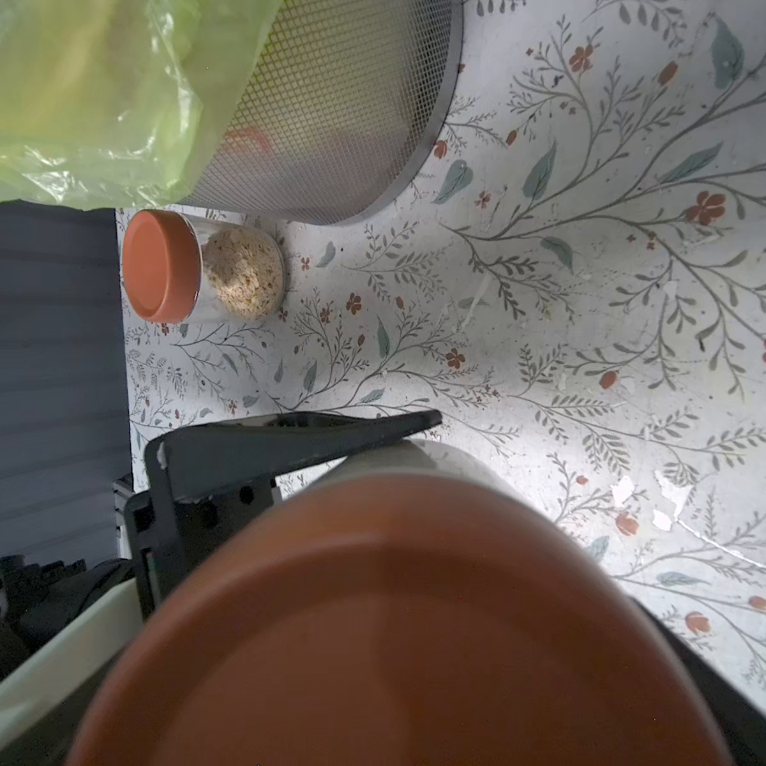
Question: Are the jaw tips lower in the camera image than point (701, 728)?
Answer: Nope.

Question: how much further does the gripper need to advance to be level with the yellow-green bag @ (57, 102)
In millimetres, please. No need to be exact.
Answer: 86 mm.

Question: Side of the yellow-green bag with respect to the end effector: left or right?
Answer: Left.

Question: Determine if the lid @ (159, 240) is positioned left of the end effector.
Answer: Yep.

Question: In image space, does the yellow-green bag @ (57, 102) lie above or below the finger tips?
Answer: Above.

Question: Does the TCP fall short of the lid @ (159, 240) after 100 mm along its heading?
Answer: Yep.

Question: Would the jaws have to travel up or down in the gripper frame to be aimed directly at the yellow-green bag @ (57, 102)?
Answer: Up.

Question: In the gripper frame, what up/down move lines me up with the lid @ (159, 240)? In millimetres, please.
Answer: 29 mm up.

